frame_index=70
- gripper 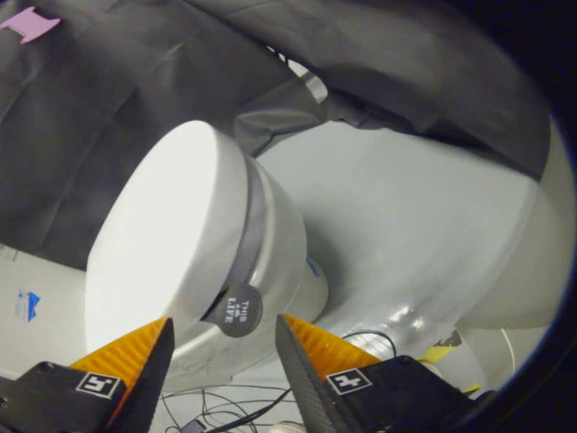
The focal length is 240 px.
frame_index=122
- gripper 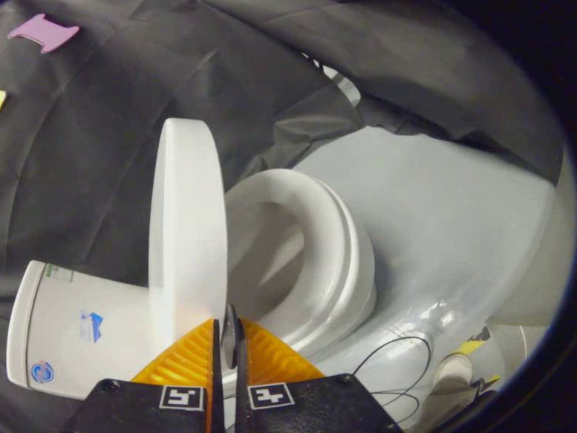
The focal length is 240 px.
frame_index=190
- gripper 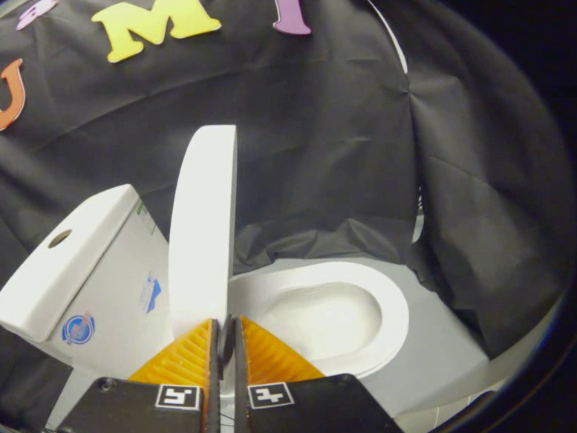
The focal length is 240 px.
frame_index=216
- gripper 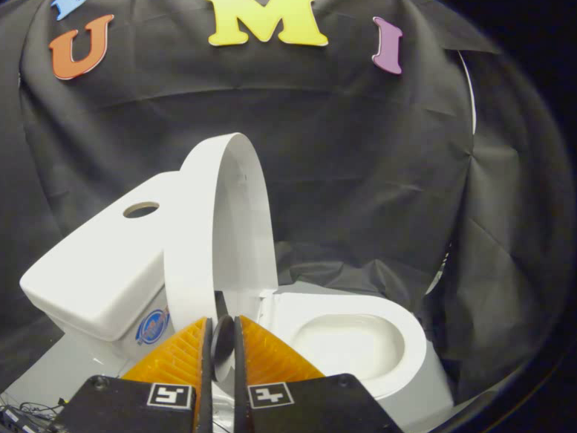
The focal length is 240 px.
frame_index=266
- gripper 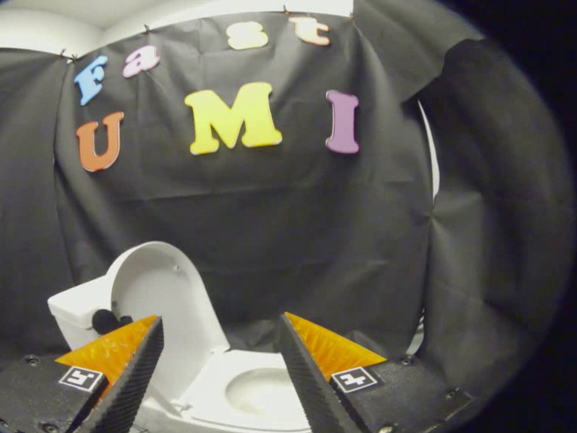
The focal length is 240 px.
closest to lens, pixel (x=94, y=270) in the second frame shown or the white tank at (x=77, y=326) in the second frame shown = The white tank at (x=77, y=326) in the second frame shown
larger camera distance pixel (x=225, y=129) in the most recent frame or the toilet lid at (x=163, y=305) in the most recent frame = Pixel (x=225, y=129) in the most recent frame
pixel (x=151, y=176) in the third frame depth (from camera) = 0.82 metres
